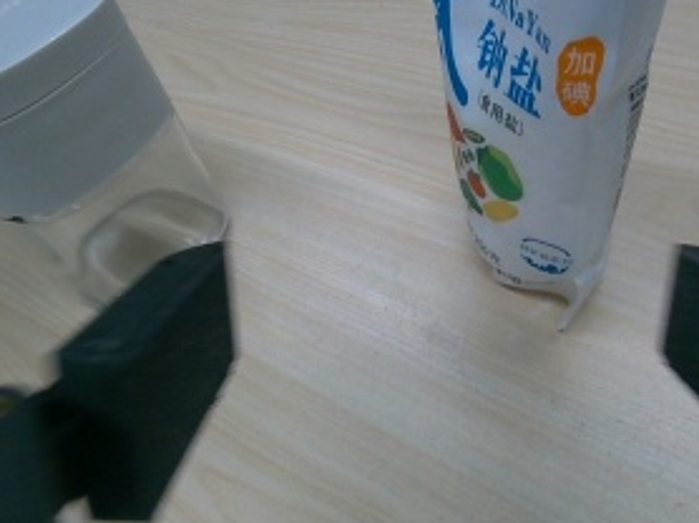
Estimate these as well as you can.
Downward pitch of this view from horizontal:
51°
